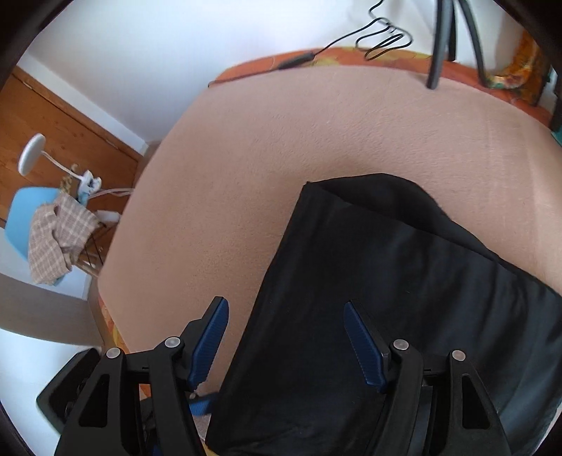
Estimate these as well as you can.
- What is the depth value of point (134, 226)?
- 11.9 inches
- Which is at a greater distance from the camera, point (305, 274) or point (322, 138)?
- Point (322, 138)
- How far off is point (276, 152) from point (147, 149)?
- 55.9 inches
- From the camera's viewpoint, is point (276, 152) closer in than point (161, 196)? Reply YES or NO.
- YES
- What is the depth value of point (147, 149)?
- 45.6 inches
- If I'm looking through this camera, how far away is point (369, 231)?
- 5.2 inches
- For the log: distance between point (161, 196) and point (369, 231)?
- 11.5 inches
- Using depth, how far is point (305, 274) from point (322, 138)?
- 5.4 inches
